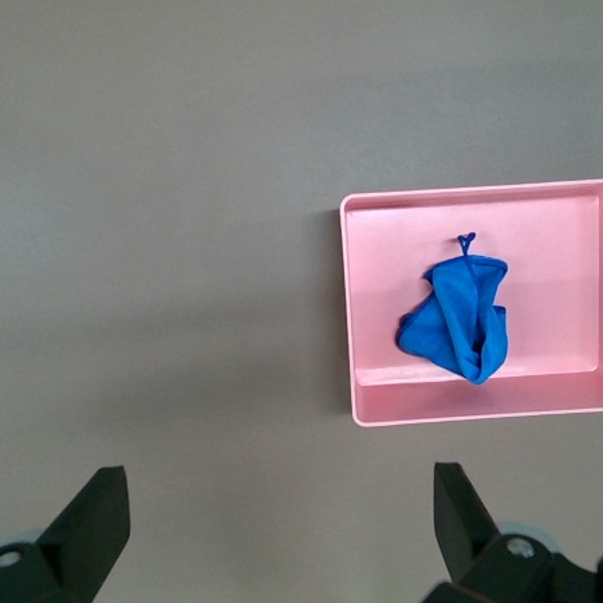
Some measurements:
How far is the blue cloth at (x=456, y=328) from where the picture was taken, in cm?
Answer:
about 56.4 cm
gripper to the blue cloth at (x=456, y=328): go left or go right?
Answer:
right
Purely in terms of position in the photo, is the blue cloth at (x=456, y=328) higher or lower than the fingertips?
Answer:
higher
